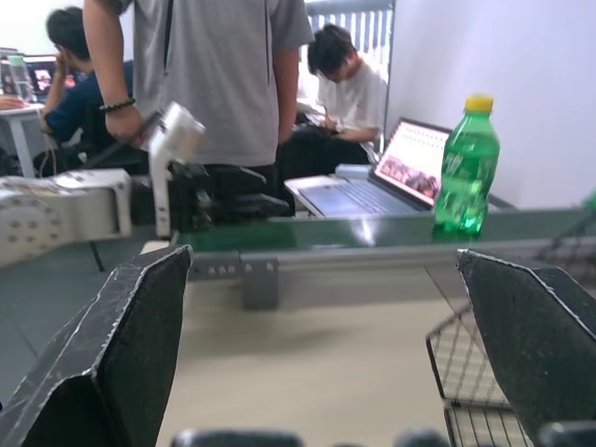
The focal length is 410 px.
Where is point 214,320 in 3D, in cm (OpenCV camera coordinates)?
(-9.0, 10.5, 44.5)

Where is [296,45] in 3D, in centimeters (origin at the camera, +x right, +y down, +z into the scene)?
(-0.2, -42.7, 96.5)

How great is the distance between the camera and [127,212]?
373 millimetres

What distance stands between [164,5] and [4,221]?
2.502 feet

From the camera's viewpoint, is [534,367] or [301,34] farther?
[301,34]

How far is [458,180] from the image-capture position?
1.619 ft

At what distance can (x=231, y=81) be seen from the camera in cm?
93.6

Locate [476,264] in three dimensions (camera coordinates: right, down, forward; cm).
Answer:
(4.2, 1.0, 9.6)

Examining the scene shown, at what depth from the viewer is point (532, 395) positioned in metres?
0.077

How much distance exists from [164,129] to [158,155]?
0.024m

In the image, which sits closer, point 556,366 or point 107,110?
point 556,366

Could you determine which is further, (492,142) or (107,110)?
(107,110)

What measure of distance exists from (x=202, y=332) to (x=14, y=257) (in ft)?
0.609

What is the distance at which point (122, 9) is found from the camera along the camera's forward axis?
2.997ft

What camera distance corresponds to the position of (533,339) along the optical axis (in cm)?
7.6

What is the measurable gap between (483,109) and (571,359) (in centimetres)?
45.8

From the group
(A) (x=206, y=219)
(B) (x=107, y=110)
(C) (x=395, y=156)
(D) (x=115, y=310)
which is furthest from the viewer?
(C) (x=395, y=156)

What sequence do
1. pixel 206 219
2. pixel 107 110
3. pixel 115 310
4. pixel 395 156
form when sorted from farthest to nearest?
pixel 395 156 > pixel 107 110 > pixel 206 219 > pixel 115 310

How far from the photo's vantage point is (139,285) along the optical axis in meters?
0.072

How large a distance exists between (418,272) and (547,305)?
48.8cm

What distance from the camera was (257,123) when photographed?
96.3cm

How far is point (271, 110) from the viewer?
972 mm
